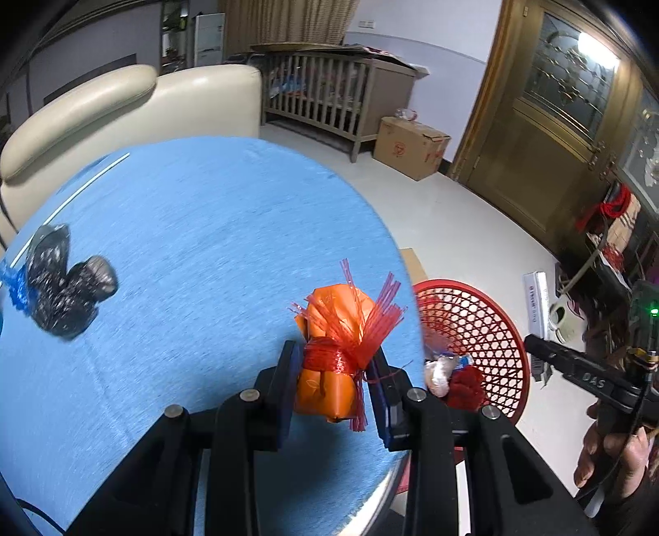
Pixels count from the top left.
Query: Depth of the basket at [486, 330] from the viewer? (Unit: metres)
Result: 0.358m
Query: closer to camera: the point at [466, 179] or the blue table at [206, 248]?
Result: the blue table at [206, 248]
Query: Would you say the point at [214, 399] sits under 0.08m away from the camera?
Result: no
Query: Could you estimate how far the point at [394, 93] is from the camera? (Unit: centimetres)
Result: 152.0cm
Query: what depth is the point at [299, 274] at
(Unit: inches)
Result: 10.1in
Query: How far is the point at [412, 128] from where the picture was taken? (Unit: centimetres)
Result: 156.8cm
